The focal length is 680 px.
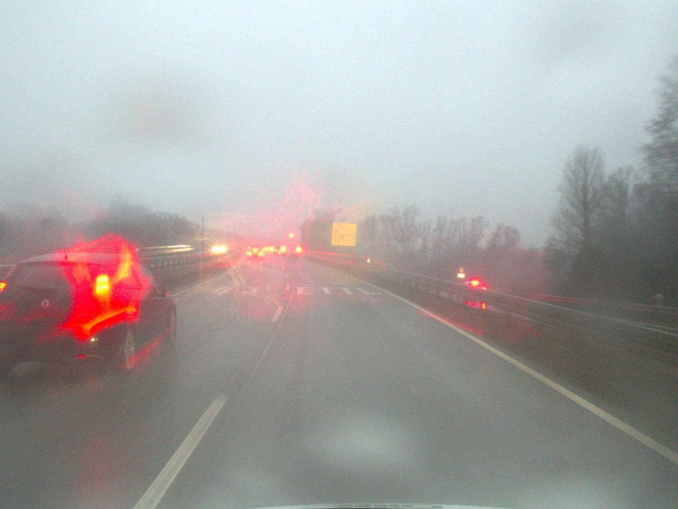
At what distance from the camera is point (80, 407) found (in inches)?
267

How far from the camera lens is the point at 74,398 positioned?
22.3ft

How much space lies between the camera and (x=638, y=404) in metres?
6.86

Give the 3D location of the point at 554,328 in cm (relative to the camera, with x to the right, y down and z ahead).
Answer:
(398, 131, 1256)

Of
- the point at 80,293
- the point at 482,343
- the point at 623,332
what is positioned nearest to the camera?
the point at 80,293

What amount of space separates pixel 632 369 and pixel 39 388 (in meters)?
7.17

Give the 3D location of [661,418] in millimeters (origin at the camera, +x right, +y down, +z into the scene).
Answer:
(2987, 1445, 6280)

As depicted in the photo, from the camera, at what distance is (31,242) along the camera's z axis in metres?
6.79

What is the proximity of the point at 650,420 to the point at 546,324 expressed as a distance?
7.11 meters

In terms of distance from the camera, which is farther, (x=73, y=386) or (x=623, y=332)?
(x=623, y=332)

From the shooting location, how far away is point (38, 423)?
657 cm

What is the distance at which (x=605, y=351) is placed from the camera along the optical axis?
33.5ft

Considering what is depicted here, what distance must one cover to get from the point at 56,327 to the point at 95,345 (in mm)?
452

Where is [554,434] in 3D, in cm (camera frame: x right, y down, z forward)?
(188, 150, 595)

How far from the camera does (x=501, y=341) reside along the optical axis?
11.7m

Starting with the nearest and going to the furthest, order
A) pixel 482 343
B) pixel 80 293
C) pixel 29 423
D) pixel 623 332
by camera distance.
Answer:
pixel 29 423 < pixel 80 293 < pixel 623 332 < pixel 482 343

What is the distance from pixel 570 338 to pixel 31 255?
8780 millimetres

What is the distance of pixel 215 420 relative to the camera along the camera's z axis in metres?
6.37

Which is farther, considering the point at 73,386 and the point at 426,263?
the point at 426,263

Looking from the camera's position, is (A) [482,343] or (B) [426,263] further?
(B) [426,263]

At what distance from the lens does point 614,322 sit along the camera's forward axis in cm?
849

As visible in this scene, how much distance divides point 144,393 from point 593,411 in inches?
181

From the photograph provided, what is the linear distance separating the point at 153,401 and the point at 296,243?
62611 millimetres
